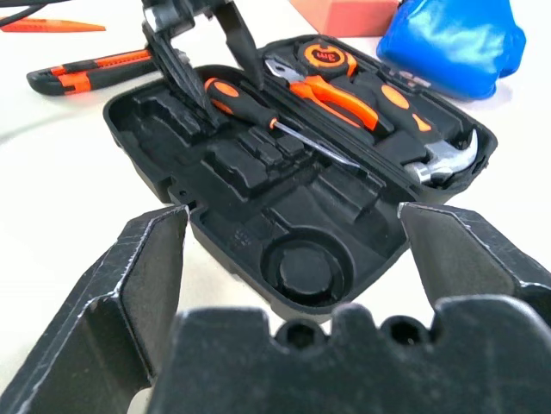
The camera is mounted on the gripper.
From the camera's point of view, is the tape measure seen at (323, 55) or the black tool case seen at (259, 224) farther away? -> the tape measure
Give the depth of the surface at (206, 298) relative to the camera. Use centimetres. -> 20.1 cm
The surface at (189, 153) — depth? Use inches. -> 10.3 in
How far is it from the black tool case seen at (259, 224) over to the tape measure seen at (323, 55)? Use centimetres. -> 21.8 cm
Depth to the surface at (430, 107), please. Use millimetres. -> 323 mm
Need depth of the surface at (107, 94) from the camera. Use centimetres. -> 31.3 cm
